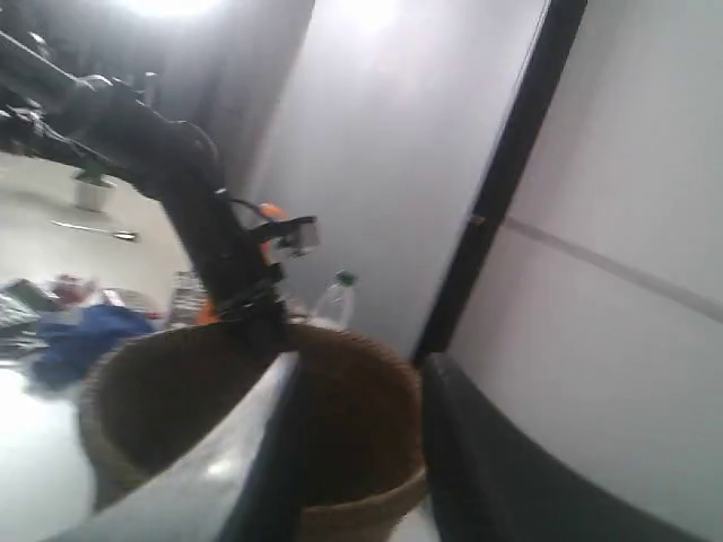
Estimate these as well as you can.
Prompt: Camera-to-surface at (556, 322) range?
Response: roughly 92.6 centimetres

Prompt: The surface at (669, 50) and the surface at (404, 326): distance?
Response: roughly 74.4 centimetres

Prompt: distance from camera to the surface at (28, 492)?
Response: roughly 53.1 centimetres

Prompt: depth of the surface at (302, 346)
Response: roughly 53.0 centimetres

Prompt: How far is the surface at (669, 50) from me, looking through this camera?
Response: roughly 85.1 centimetres

